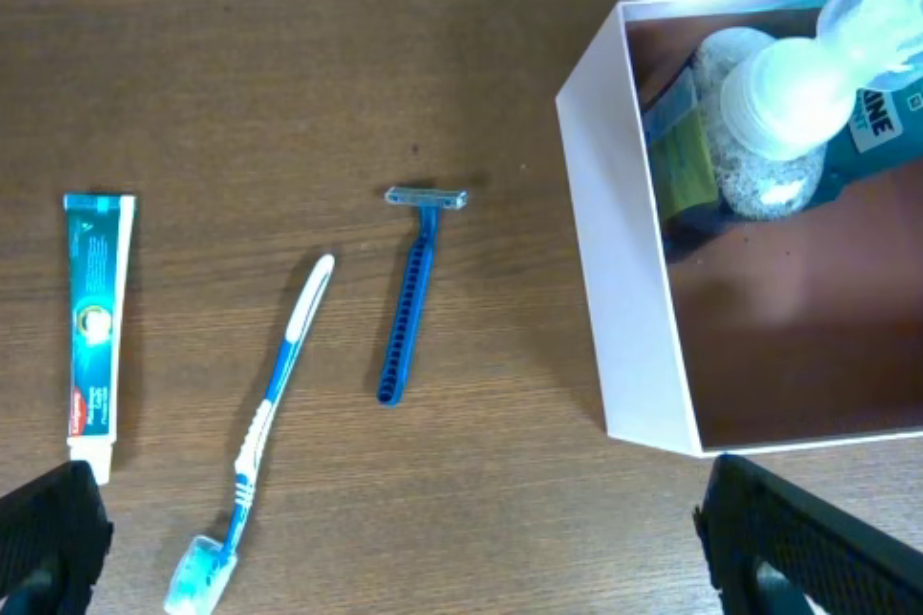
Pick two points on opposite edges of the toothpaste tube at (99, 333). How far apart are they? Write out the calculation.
True size ≈ 14.4 cm
Edge pixels: (99, 195), (99, 484)
Size in the image = 484 − 195 = 289 px
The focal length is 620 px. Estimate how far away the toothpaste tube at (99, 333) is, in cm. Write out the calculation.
Depth = focal length × true size ÷ size in the image = 620 × 14.4 ÷ 289 = 30.9 cm
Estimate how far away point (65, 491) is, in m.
0.085
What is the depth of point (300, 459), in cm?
31.2
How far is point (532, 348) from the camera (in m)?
0.328
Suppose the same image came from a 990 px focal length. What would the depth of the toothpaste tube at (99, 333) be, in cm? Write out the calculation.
Depth = focal length × true size ÷ size in the image = 990 × 14.4 ÷ 289 = 49.3 cm
